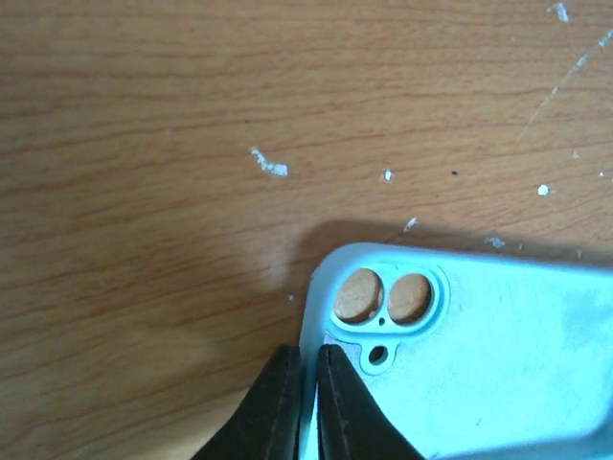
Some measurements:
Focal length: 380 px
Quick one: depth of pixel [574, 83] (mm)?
124 millimeters
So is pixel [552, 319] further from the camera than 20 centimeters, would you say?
nope
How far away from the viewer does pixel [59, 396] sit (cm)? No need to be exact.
8 centimeters
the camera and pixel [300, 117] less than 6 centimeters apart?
nope
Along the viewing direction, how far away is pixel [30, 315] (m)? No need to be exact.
0.08 meters
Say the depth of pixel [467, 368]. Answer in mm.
124 millimeters
